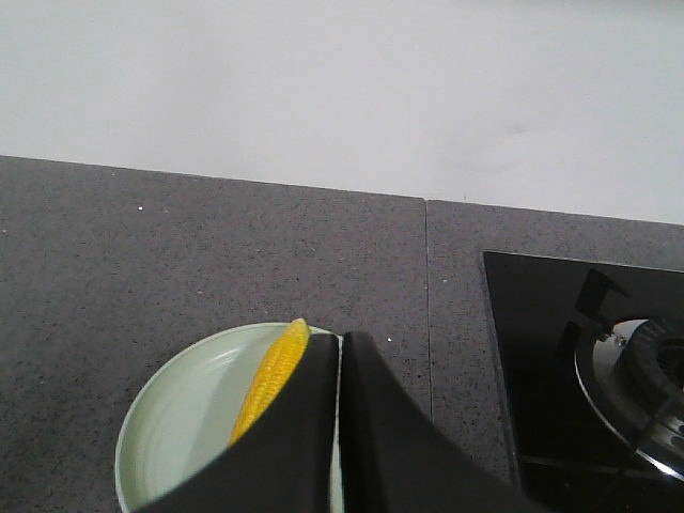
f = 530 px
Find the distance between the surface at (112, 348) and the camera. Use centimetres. 44.2cm
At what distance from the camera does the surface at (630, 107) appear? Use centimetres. 56.2cm
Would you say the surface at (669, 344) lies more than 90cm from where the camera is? no
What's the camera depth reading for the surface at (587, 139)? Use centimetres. 59.1cm
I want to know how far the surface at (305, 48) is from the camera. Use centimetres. 56.7cm
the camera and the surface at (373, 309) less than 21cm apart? no
